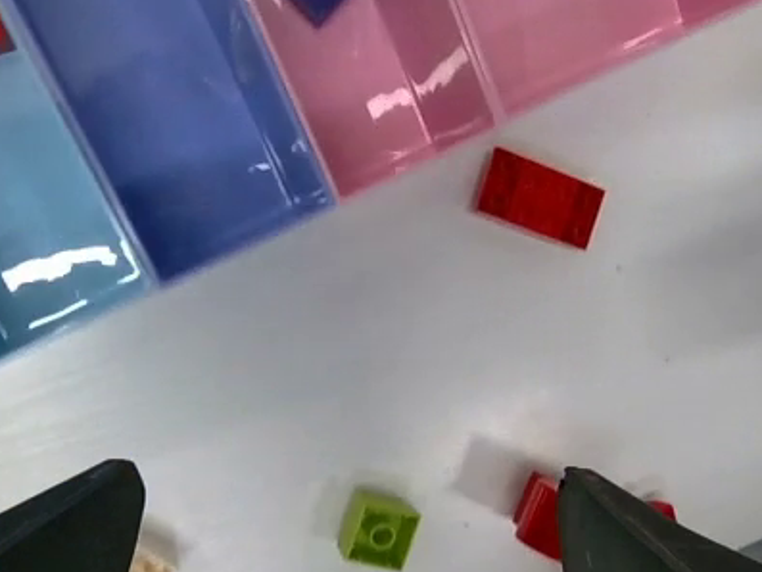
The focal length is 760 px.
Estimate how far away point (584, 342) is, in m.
0.409
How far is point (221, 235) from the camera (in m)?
0.344
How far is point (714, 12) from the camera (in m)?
0.346
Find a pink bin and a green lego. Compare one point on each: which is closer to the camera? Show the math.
Pink bin: pixel (457, 64), depth ≈ 30.1 cm
Green lego: pixel (381, 523), depth ≈ 37.7 cm
Depths: 30.1 < 37.7
Closer: pink bin
